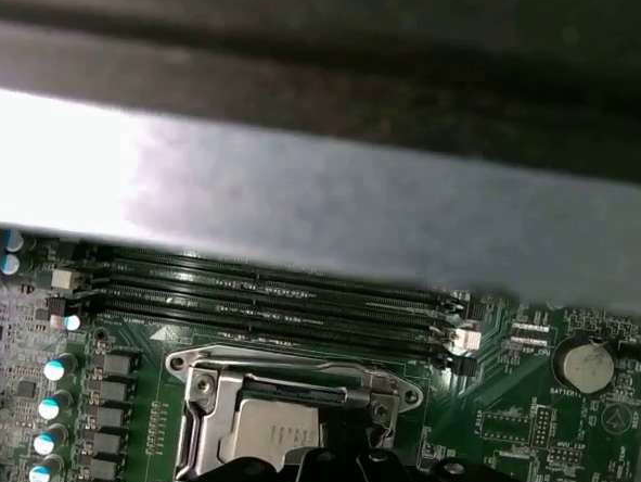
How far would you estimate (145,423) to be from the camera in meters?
0.168

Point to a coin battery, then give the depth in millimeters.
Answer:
(582, 362), 168 millimeters

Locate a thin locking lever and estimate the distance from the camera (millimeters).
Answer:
(291, 359), 168 millimeters

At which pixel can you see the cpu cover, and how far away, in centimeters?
(205,413), 16.5 centimeters

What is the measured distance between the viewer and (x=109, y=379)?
163 mm

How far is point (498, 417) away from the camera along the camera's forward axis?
173 mm

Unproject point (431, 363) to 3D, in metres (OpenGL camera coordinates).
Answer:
(0.044, -0.048, -0.171)

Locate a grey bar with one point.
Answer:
(344, 205)

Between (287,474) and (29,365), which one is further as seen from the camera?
(29,365)

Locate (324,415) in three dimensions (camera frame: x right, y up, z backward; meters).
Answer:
(0.002, -0.067, -0.163)

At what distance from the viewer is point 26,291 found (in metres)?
0.166

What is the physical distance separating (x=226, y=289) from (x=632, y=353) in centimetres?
16.5

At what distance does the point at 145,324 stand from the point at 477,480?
0.420 feet

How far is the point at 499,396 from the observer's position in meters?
0.173

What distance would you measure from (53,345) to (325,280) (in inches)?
4.40

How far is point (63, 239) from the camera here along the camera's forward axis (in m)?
0.153

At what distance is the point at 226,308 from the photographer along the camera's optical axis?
168mm

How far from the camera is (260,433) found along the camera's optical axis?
163 millimetres

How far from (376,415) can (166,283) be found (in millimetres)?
97

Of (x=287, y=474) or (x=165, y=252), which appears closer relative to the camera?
(x=287, y=474)

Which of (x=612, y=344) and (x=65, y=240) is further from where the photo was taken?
(x=612, y=344)
